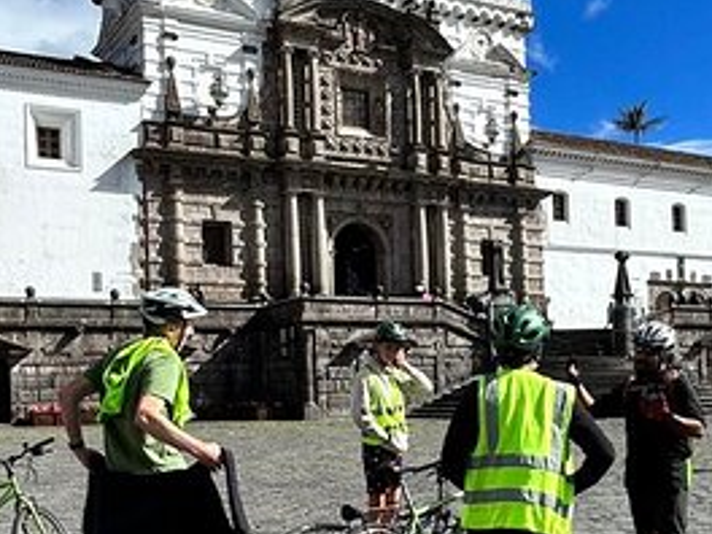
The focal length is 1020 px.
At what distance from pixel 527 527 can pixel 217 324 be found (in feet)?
90.2

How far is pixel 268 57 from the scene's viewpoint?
35533mm

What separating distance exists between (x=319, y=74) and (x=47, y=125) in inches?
381

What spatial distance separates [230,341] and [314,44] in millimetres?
11427

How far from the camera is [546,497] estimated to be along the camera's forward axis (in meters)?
4.43

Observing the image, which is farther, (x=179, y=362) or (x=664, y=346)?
(x=664, y=346)

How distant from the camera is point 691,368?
4109 cm

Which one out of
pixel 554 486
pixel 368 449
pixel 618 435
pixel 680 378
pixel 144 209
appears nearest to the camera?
pixel 554 486

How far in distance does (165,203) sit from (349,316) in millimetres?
7471

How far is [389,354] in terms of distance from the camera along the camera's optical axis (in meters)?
8.15

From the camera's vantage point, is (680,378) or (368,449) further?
(368,449)

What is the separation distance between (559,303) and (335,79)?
1360 centimetres

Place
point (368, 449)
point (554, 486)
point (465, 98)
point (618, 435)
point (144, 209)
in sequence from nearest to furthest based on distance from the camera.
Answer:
1. point (554, 486)
2. point (368, 449)
3. point (618, 435)
4. point (144, 209)
5. point (465, 98)

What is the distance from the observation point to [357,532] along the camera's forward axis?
6.94 meters

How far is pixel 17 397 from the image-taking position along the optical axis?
2792 centimetres

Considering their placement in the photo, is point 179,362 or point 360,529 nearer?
point 179,362

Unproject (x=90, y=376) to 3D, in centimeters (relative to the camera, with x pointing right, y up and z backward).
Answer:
(-140, -57, -543)

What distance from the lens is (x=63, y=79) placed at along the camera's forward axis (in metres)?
31.7

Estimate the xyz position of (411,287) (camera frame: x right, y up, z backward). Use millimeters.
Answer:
(2013, -707, -36963)

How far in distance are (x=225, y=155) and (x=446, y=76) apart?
10.1m

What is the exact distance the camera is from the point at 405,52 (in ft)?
125

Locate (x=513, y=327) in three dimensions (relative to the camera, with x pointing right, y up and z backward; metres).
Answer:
(0.73, -0.28, -4.70)

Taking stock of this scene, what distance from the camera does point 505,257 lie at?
130ft
